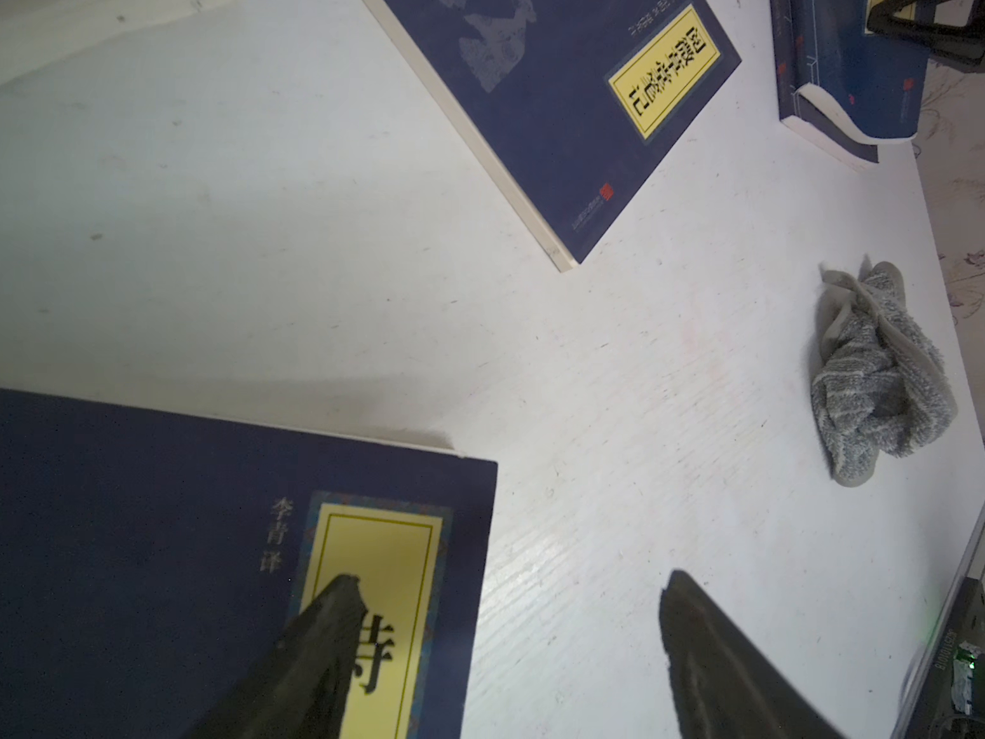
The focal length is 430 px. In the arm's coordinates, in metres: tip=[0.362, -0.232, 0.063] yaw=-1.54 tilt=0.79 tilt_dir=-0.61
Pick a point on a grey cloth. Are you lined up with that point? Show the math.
Grey cloth: at (884, 403)
Going straight down, the gripper lands at: (472, 563)
Error right in the picture: about 0.287 m
Error up in the picture: about 0.042 m
Picture right, in the arm's axes = (cos(yaw), sin(yaw)) = (cos(-1.54), sin(-1.54)) = (0.031, -1.000)
Picture up, in the arm's axes = (-sin(yaw), cos(yaw)) = (1.000, 0.031)
Move = error right * picture right + error up * picture up = 0.287 * (0.031, -1.000) + 0.042 * (1.000, 0.031) = (0.051, -0.286) m
New position = tip + move = (0.362, -0.232) + (0.051, -0.286) = (0.413, -0.518) m
Distance to move = sqrt(0.051^2 + (-0.286)^2) = 0.291 m
Lined up (within 0.02 m)? 0.291 >= 0.02, so no
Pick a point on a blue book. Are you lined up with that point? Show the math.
Blue book: at (862, 70)
Going straight down, the gripper lands at: (472, 563)
Error right in the picture: about 0.335 m
Error up in the picture: about 0.285 m
Picture right, in the arm's axes = (cos(yaw), sin(yaw)) = (cos(-1.54), sin(-1.54)) = (0.031, -1.000)
Picture up, in the arm's axes = (-sin(yaw), cos(yaw)) = (1.000, 0.031)
Move = error right * picture right + error up * picture up = 0.335 * (0.031, -1.000) + 0.285 * (1.000, 0.031) = (0.295, -0.326) m
New position = tip + move = (0.362, -0.232) + (0.295, -0.326) = (0.657, -0.558) m
Distance to move = sqrt(0.295^2 + (-0.326)^2) = 0.440 m
Lined up (within 0.02 m)? 0.440 >= 0.02, so no
